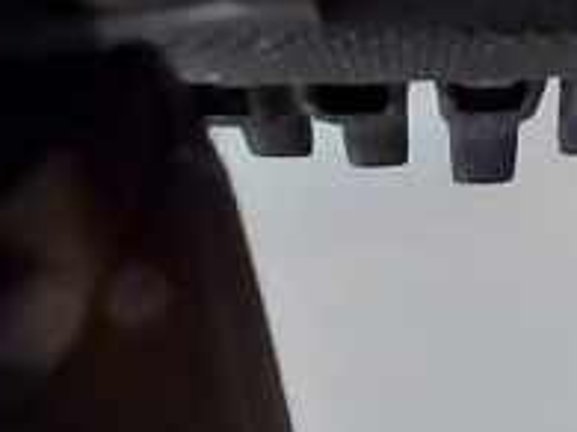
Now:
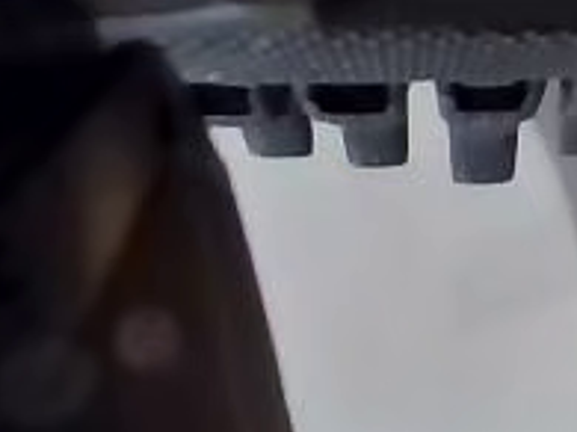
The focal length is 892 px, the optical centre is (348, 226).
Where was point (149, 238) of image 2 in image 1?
on the gripper
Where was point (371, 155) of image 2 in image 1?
on the gripper
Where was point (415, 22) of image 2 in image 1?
on the gripper
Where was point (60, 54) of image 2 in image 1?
on the gripper
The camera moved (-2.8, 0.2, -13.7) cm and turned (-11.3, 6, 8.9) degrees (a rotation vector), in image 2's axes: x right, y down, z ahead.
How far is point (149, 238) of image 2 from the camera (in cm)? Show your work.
In image 1: it moves with the camera, so can't triangulate
Depth by eye ≈ 6.0 cm
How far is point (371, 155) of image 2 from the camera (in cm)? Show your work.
In image 1: it moves with the camera, so can't triangulate
Depth by eye ≈ 14.2 cm
